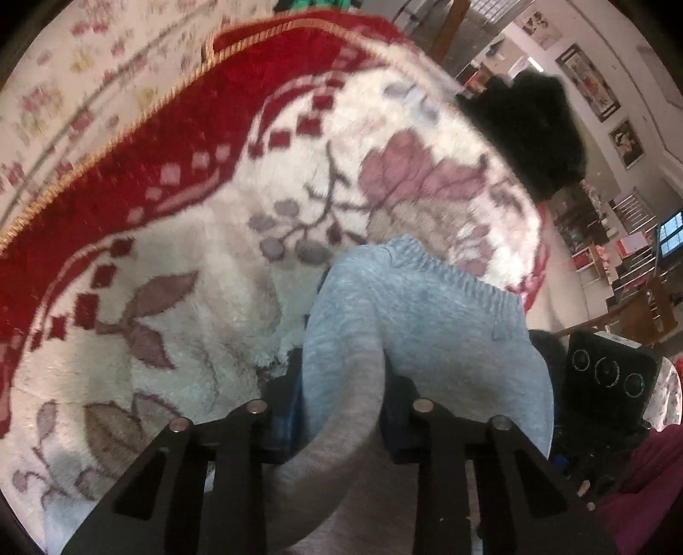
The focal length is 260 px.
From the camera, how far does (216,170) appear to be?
215mm

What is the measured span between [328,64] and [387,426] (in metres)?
0.331

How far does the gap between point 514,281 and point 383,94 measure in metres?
0.256

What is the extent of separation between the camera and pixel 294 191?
0.237 m

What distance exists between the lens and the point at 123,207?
16.2 centimetres

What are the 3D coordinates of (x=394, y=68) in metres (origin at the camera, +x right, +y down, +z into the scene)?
(0.067, -0.266, 0.230)

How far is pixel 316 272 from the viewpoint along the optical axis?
19.4 centimetres

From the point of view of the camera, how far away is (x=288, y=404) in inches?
3.26

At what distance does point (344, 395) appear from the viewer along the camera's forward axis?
0.284 feet

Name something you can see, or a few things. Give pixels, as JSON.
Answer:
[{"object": "pants", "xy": [409, 308]}]

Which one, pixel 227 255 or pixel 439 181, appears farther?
pixel 439 181

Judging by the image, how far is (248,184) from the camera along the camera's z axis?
8.76 inches

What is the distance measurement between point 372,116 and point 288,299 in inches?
8.14

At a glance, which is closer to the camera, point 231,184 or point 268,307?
point 268,307

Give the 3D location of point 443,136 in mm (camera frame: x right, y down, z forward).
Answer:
(115, -166, 237)

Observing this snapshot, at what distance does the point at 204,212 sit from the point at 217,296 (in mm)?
80

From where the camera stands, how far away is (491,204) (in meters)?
0.246

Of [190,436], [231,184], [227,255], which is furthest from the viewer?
[231,184]
